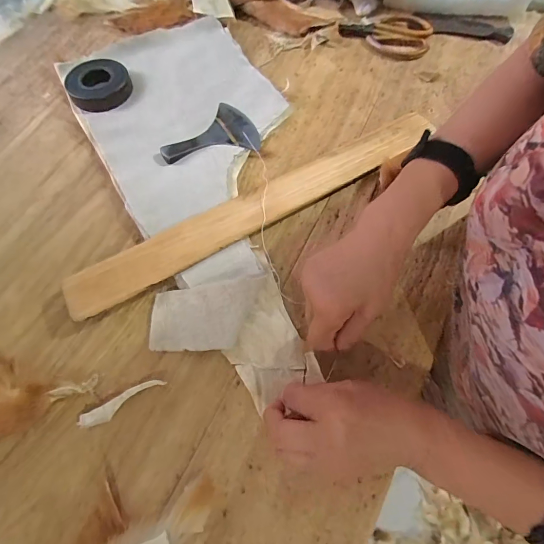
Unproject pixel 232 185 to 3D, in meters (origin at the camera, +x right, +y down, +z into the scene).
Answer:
(-0.049, -0.110, 0.438)

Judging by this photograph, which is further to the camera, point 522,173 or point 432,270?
point 432,270

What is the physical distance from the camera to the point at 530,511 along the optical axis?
239mm

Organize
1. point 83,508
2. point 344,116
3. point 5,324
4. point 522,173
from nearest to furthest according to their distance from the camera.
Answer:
point 522,173 → point 83,508 → point 5,324 → point 344,116

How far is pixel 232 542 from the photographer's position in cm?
29.1

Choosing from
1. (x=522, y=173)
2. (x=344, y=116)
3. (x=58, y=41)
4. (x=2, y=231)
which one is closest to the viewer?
(x=522, y=173)

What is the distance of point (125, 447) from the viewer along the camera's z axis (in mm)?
325

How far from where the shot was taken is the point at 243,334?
35.7cm

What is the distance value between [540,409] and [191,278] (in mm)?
308

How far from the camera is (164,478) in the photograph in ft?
1.023

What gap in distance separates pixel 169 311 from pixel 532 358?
1.012 feet

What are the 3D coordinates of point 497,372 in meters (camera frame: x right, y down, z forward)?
(0.158, 0.070, 0.246)

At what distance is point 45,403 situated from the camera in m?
0.336

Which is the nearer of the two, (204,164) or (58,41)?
(204,164)

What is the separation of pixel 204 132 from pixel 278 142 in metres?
0.103

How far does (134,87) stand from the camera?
1.667ft

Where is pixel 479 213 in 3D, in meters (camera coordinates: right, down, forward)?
(0.156, -0.045, 0.262)

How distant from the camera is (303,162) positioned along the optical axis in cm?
45.9

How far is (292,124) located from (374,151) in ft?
0.403

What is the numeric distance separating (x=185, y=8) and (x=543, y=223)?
64.6 centimetres

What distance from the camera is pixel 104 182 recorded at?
450 mm

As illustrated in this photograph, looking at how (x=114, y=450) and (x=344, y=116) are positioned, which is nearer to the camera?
(x=114, y=450)

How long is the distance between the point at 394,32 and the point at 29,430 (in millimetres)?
744
